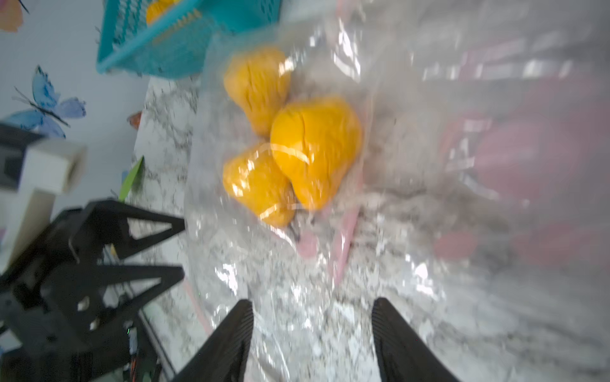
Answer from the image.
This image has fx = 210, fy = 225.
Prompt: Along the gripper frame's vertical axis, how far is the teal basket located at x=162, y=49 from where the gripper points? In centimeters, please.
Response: For the arm to point straight at the teal basket located at x=162, y=49, its up/down shift in the tool frame is 11.6cm up.

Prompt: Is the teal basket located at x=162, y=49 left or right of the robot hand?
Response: With respect to the fingers, the teal basket located at x=162, y=49 is located on the left.

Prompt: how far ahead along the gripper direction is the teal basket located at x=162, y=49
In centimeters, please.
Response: In the pointing direction, the distance still to close between the jaws and the teal basket located at x=162, y=49 is 25.8cm.

